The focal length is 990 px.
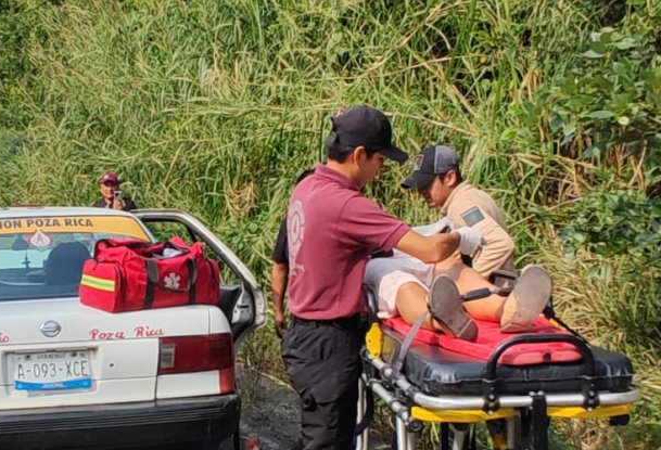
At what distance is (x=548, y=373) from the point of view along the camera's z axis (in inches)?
130

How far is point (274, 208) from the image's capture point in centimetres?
840

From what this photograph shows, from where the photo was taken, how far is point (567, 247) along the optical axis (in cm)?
510

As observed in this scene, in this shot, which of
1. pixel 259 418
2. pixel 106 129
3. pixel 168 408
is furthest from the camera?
pixel 106 129

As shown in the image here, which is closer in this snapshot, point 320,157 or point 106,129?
point 320,157

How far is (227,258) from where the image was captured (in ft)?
18.1

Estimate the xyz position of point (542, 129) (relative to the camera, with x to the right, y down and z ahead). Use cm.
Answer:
(142, -64, 676)

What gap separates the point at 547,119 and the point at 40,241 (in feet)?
11.1

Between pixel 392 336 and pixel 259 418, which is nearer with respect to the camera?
pixel 392 336

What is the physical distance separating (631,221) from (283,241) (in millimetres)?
1669

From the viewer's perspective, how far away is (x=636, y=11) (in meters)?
5.74

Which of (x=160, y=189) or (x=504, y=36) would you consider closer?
(x=504, y=36)

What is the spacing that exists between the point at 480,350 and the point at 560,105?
2045 mm

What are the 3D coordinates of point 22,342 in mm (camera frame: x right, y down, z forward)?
(-1437, 546, 4549)

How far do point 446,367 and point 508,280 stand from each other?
1217mm

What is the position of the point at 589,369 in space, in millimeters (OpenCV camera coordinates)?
(870, 485, 3323)

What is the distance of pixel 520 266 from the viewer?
651 cm

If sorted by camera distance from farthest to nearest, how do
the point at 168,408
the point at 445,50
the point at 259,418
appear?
the point at 445,50 > the point at 259,418 > the point at 168,408

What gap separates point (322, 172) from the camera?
3898 mm

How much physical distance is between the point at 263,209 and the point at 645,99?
16.3 feet

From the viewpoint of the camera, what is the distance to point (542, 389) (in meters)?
3.29

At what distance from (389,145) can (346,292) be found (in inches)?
24.1

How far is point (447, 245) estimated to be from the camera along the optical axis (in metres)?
3.54
